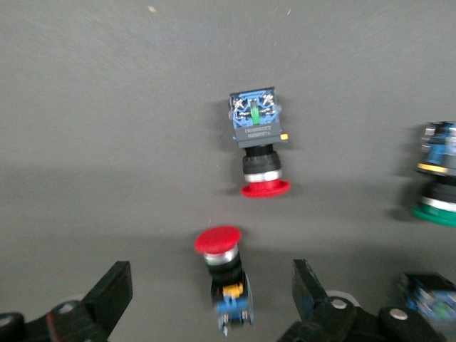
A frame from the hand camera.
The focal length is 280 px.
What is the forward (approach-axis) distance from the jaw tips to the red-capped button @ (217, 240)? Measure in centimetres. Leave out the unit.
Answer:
5.8
